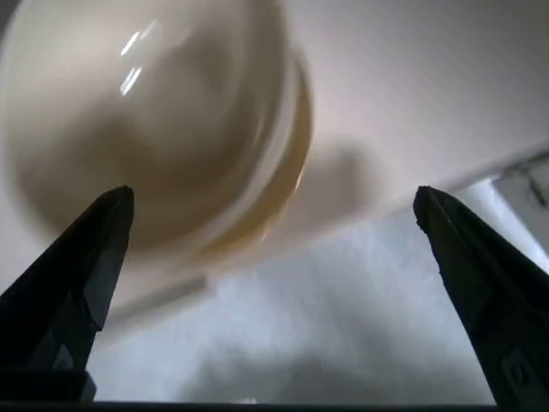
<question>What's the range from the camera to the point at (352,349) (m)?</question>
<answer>The point at (352,349) sits about 0.582 m away.</answer>
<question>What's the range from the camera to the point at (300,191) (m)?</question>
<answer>The point at (300,191) sits about 0.200 m away.</answer>
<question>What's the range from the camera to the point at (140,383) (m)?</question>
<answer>The point at (140,383) sits about 0.701 m away.</answer>
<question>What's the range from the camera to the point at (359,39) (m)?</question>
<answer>The point at (359,39) sits about 0.192 m away.</answer>
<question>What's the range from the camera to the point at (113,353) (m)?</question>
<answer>The point at (113,353) sits about 0.719 m away.</answer>
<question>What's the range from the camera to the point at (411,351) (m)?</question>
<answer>The point at (411,351) sits about 0.556 m away.</answer>
